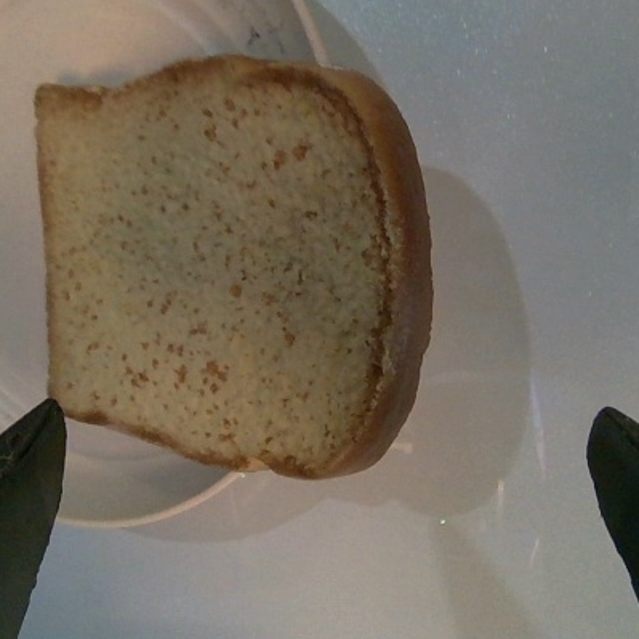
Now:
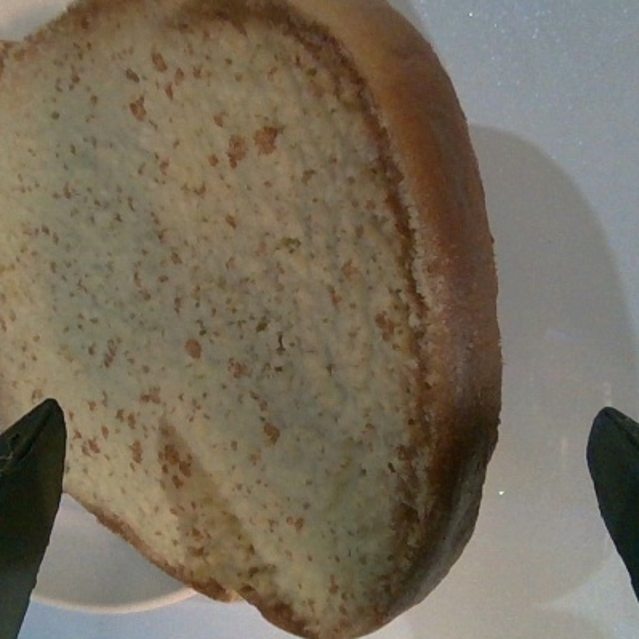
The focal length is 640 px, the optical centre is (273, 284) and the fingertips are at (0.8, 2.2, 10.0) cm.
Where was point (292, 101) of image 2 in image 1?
[318, 130]
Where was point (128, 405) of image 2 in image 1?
[178, 340]
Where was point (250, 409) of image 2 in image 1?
[276, 324]
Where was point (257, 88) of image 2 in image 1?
[296, 123]
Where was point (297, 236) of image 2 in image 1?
[315, 209]
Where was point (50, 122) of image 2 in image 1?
[136, 142]
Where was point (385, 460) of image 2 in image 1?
[363, 339]
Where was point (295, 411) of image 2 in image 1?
[307, 319]
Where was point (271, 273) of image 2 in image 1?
[297, 233]
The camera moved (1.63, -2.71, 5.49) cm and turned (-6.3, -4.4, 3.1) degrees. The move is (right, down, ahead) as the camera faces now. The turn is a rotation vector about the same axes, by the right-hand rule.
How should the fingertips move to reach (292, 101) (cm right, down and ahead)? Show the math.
Same point in image 1: (318, 130)
Lens distortion: small
With the camera's turn undone = (318, 130) rotated by (6.3, 4.4, -3.1) degrees = (359, 48)
Parallax in x = 359 − 292 = 67 px
Pixels from centre = 359 − 273 = 86 px
Depth = (focal length × move right − pixels from centre × move ahead) ÷ parallax = (640 × 1.63 − 86 × 5.49) ÷ 67 = (1043.2 − 472.14) ÷ 67 = 571.06 ÷ 67 = 8.5 cm
Right of the camera = (x − centre x) × depth ÷ focal length = (292 − 273) × 8.5 ÷ 640 = 0.3 cm
Down from the camera = (y − centre y) × depth ÷ focal length = (101 − 284) × 8.5 ÷ 640 = -2.4 cm
From the fingertips = (right, down, depth) − fingertips = (0.3, -2.4, 8.5) − (0.8, 2.2, 10.0) = (-0.5, -4.6, -1.5) cm
Between the fingers? no
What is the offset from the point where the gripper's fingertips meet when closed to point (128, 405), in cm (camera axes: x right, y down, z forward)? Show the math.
Same point in image 1: (178, 340)
Lens distortion: small
With the camera's turn undone = (178, 340) rotated by (6.3, 4.4, -3.1) degrees = (229, 273)
Parallax in y = 273 − 405 = -132 px
Pixels from centre = 273 − 284 = -11 px
Depth = (focal length × move down − pixels from centre × move ahead) ÷ parallax = (640 × (-2.71) − (-11) × 5.49) ÷ (-132) = (-1734.4 − (-60.39)) ÷ (-132) = -1674.01 ÷ (-132) = 12.7 cm
Right of the camera = (x − centre x) × depth ÷ focal length = (128 − 273) × 12.7 ÷ 640 = -2.9 cm
Down from the camera = (y − centre y) × depth ÷ focal length = (405 − 284) × 12.7 ÷ 640 = 2.4 cm
From the fingertips = (right, down, depth) − fingertips = (-2.9, 2.4, 12.7) − (0.8, 2.2, 10.0) = (-3.7, 0.2, 2.7) cm
Between the fingers? no
